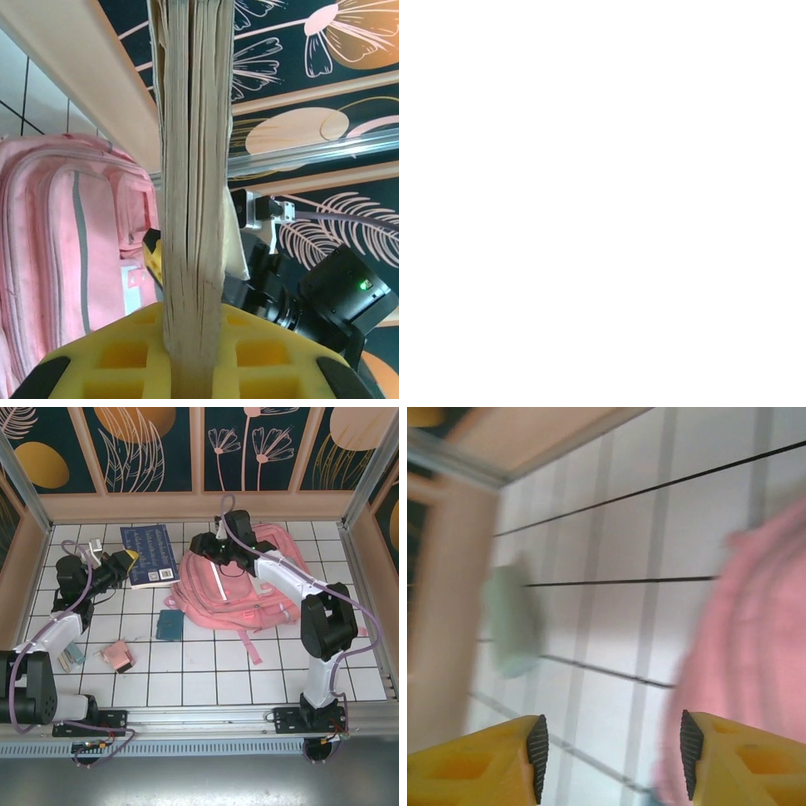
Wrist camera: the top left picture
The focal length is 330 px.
**whats closer to the camera the point at (x=369, y=192) or the bag seen at (x=43, y=249)**
the bag seen at (x=43, y=249)

**Of the point at (x=231, y=154) and the point at (x=181, y=192), which has the smaller depth?**
the point at (x=181, y=192)

**Which one is more distant from the lens: the point at (x=172, y=152) or the point at (x=17, y=52)?**
the point at (x=17, y=52)

**Say which is nearer to the lens: the point at (x=322, y=71) or the point at (x=79, y=369).**
the point at (x=79, y=369)

**Based on this photo, what's the distance between the bag seen at (x=43, y=249) and the point at (x=172, y=152)? Roughly is fine.**
11 inches

**Between the point at (x=231, y=154) and the point at (x=369, y=192), what's the distance? Roughly is fine.**
14 inches

